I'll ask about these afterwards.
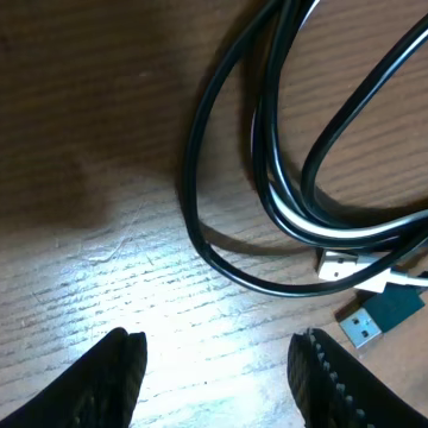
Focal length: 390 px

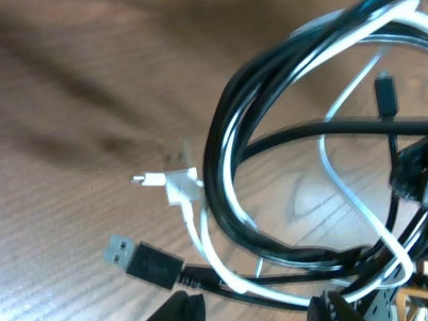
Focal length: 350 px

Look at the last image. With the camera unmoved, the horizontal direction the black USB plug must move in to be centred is right.
